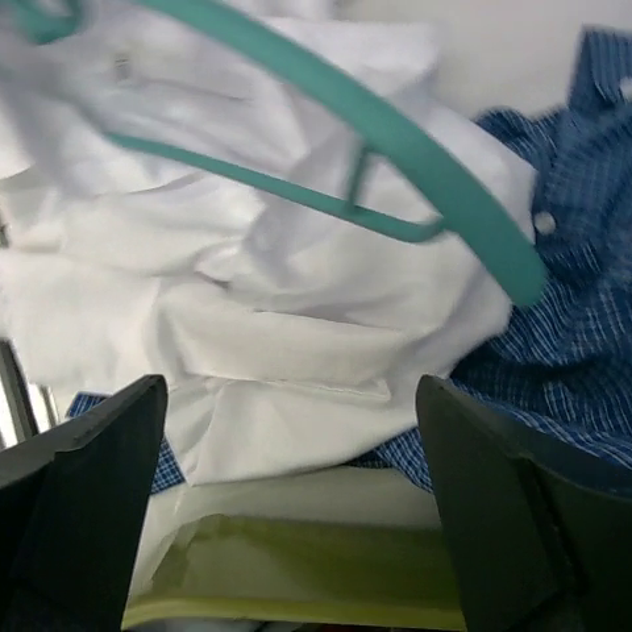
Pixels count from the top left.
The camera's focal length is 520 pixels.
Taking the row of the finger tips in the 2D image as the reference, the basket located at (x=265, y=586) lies below it.
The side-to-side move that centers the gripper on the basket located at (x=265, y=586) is 0.5 inches to the left.
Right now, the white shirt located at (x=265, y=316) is 6.2 inches from the gripper tips.
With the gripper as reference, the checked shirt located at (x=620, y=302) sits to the right.
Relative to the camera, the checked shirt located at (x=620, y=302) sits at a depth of 10.0 inches.
